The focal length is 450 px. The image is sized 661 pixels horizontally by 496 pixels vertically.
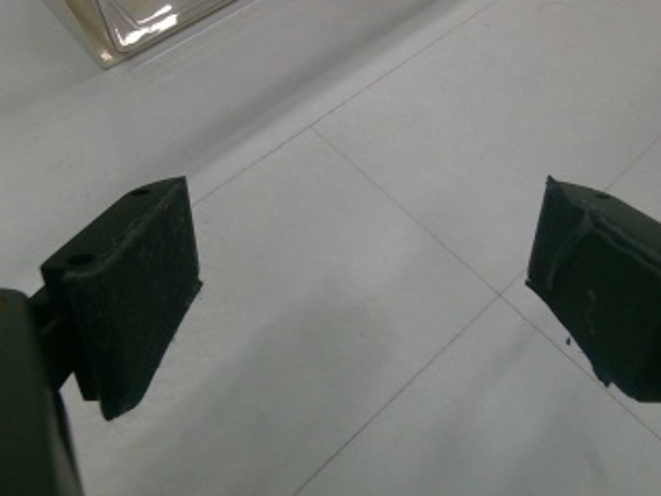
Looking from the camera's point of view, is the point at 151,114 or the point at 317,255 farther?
the point at 151,114

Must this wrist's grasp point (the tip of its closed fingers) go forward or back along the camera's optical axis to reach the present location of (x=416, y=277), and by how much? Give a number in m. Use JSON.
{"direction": "forward", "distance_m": 0.035}

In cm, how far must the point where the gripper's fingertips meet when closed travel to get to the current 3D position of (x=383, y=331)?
4.2

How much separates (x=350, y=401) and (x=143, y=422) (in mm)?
58

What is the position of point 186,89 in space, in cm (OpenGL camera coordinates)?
(-5.9, 6.5, -18.3)

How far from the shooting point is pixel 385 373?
13.0 cm

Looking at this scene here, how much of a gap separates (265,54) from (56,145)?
90mm

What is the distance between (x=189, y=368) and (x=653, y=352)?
0.372ft

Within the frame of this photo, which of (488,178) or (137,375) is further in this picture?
(488,178)

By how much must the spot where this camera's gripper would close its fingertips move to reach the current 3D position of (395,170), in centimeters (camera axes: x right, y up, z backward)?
(1.8, 2.3, -5.4)

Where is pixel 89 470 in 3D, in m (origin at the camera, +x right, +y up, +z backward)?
(-0.065, -0.060, -0.120)

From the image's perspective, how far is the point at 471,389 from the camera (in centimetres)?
12.7

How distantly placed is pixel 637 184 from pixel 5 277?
0.711 feet

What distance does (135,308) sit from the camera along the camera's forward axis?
0.079 meters

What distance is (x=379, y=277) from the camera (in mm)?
143

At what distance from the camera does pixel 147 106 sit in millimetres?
179

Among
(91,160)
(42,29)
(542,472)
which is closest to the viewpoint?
(542,472)

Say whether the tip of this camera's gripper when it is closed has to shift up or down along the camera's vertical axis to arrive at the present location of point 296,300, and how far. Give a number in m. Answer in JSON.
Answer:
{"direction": "down", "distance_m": 0.021}

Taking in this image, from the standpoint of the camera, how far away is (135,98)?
0.182 meters

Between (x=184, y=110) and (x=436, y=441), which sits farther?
(x=184, y=110)

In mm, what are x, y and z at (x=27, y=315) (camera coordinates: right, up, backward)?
(-47, -10, -69)

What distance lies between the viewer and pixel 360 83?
0.181m

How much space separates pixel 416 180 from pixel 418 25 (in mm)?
83

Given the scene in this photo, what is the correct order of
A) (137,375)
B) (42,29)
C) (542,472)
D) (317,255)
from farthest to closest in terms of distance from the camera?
(42,29)
(317,255)
(542,472)
(137,375)

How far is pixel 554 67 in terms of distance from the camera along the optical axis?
0.597 feet

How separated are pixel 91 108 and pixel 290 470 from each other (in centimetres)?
15.5

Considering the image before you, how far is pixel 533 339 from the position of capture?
0.132 metres
